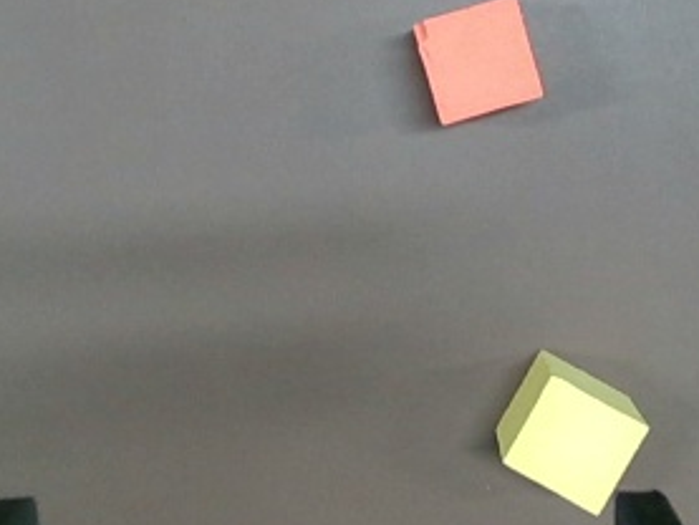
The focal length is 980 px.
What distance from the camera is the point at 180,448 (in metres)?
0.642

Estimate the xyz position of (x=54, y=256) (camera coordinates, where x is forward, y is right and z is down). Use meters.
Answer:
(0.626, -0.185, -0.005)

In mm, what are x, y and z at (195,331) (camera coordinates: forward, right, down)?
(628, -96, 42)

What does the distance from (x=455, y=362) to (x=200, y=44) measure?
0.253m

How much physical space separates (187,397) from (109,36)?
232mm

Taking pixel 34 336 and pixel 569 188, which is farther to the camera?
pixel 34 336

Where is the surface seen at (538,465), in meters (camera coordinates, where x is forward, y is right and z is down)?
(0.568, 0.108, 0.114)

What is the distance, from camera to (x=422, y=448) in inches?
24.86

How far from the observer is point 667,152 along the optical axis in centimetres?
58.8

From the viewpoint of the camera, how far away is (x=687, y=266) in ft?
1.966

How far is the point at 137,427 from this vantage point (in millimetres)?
642

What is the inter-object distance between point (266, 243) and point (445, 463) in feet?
0.587

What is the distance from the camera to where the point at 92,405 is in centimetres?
64.1

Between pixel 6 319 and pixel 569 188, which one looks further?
pixel 6 319

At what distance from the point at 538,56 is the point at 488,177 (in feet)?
0.264

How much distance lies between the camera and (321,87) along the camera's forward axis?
596 millimetres

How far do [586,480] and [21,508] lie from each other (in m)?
0.465

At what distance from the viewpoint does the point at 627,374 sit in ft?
2.014

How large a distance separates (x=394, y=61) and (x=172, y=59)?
0.450ft

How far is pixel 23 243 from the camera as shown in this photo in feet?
2.054

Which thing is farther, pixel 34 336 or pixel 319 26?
pixel 34 336
